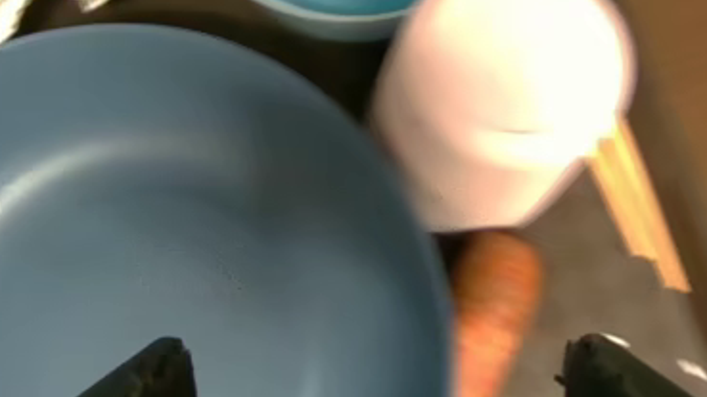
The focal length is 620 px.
Reading the photo left to right like a line of English text, do you come to the carrot at <495, 280> before or after the photo's centre?
Answer:
After.
Sliding the carrot at <495, 280> straight sideways out of the frame, which way is the longer trip, right or left?
Answer:
Left.
